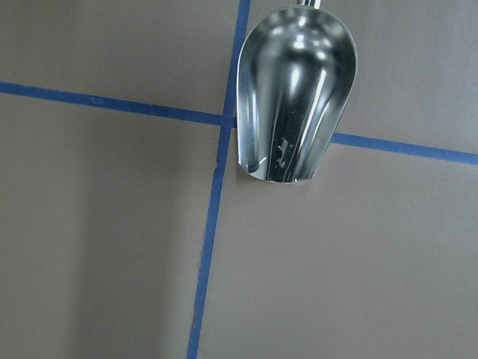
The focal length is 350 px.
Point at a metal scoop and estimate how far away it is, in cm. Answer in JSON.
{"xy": [297, 60], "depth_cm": 28.4}
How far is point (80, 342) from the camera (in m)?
0.335
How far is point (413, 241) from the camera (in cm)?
33.4
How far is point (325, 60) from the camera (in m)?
0.282
